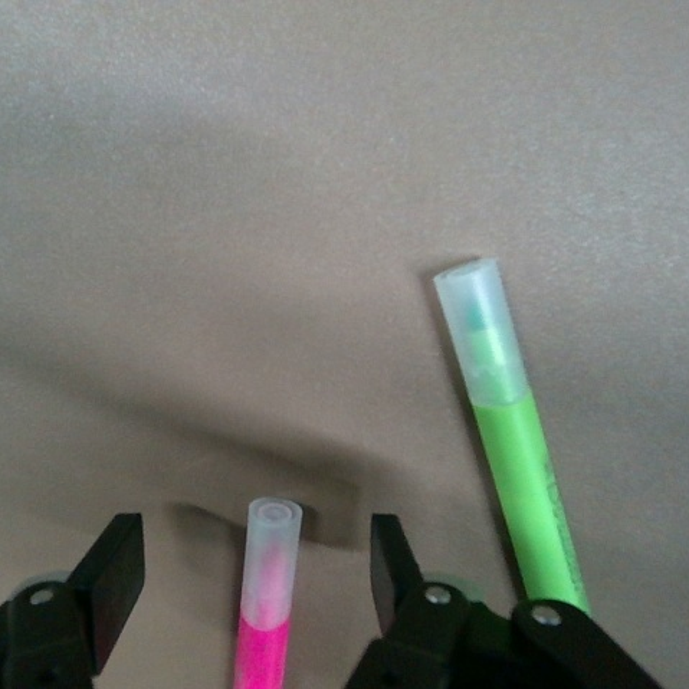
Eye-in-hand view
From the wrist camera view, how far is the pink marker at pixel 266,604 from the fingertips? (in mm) 13 millimetres in a straight line.
